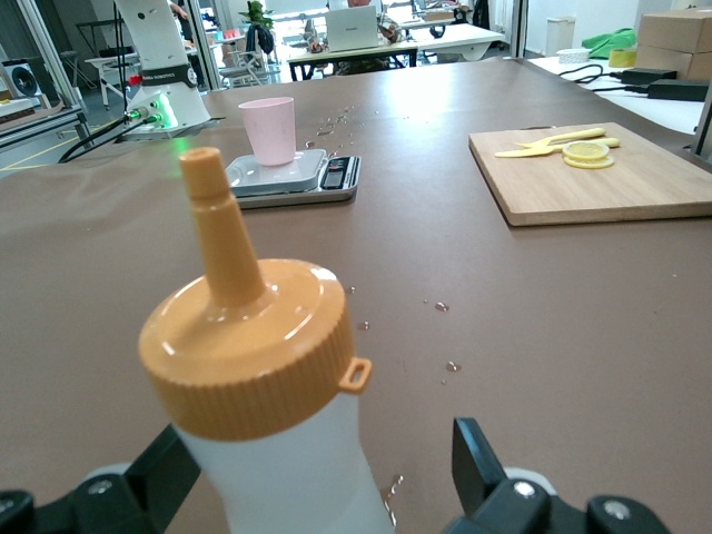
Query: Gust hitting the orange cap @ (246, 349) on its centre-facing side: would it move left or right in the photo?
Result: Left.
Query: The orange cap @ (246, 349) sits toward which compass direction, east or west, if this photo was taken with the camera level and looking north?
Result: West.
